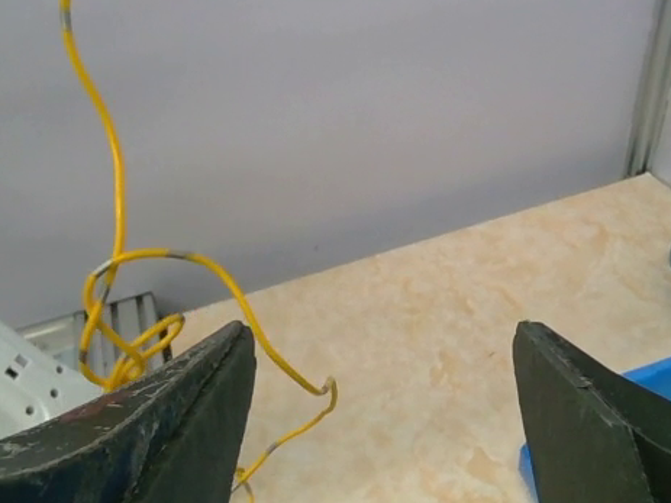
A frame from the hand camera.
Prompt: Need depth of the surface at x=655, y=26 from the camera. Give it in cm. Return JSON.
Response: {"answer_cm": 79.3}

Prompt: Need depth of the surface at x=648, y=129 from the camera. Give it in cm. Return JSON.
Response: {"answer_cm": 87.1}

Prompt: Work out how far the surface at x=189, y=468 is from the camera's viewpoint. Give it in cm. Return JSON.
Response: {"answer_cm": 10.5}

Prompt: Depth of the surface at x=619, y=290 from the viewer (cm)? Return JSON.
Response: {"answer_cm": 70.7}

